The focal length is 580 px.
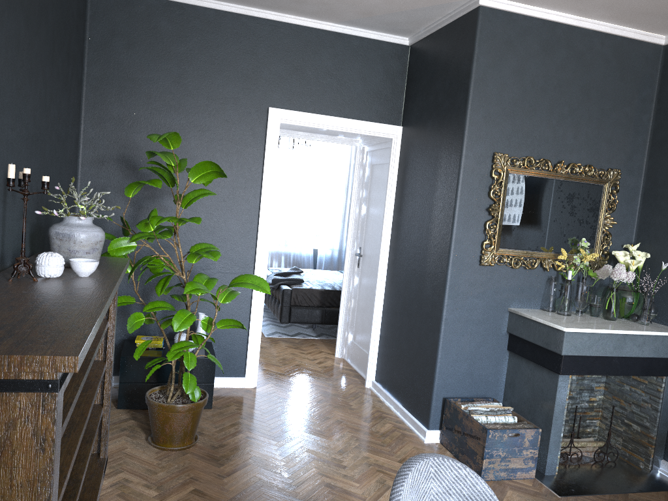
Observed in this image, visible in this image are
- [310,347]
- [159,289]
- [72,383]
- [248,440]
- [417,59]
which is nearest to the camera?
[72,383]

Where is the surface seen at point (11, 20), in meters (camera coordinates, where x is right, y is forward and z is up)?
(-1.28, 2.30, 0.95)

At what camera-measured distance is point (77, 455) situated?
2544mm

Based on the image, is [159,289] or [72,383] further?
[159,289]

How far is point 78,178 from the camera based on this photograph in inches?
168

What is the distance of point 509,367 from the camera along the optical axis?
162 inches

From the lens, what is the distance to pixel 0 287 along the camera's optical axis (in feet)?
6.67

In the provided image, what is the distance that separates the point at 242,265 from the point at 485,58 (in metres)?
2.37

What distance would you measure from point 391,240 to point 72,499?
3292 mm

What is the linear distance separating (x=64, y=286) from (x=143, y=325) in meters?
2.43

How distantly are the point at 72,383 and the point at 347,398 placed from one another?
2965 millimetres

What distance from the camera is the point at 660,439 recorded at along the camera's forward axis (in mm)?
3898

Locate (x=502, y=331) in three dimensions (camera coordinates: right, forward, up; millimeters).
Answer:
(1195, 4100, -510)

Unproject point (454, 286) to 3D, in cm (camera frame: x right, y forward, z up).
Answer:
(82, 395, -18)

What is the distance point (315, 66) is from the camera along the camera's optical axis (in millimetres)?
4641

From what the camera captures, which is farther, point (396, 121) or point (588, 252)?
point (396, 121)

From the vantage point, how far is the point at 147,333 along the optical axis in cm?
453

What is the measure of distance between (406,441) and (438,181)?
184 centimetres

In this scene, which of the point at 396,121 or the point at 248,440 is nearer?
the point at 248,440

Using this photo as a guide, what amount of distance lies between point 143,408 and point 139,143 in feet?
6.38

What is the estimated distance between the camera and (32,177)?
9.41ft

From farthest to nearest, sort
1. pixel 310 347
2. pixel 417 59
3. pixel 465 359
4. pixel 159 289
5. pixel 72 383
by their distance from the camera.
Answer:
pixel 310 347 > pixel 417 59 > pixel 465 359 > pixel 159 289 > pixel 72 383

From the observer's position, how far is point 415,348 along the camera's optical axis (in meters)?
4.32
